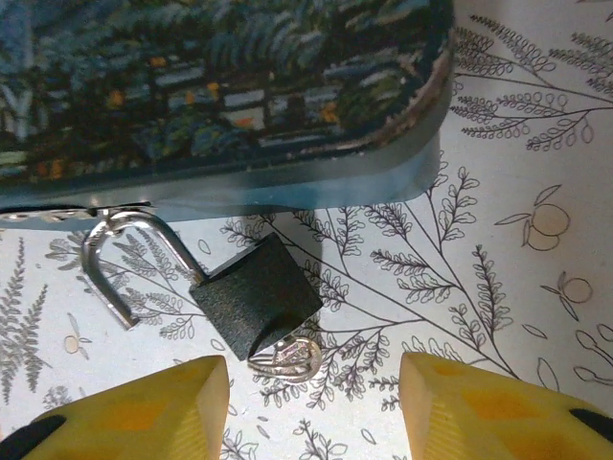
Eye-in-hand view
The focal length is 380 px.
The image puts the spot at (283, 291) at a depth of 113 mm.
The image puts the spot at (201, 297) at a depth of 110 mm.
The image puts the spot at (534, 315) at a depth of 105 mm.
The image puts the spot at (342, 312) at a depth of 124 mm.
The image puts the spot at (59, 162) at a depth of 65 mm.
